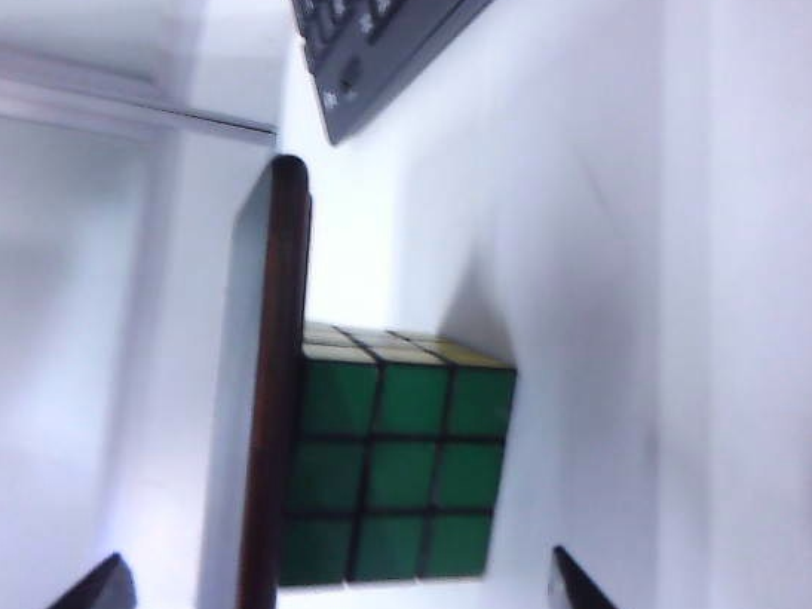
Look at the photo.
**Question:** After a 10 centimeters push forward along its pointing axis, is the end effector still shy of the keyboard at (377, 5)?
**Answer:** yes

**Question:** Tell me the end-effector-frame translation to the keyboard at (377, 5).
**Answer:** left 0.7 centimeters, up 4.2 centimeters and forward 21.4 centimeters

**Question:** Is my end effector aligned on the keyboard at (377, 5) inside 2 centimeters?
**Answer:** no

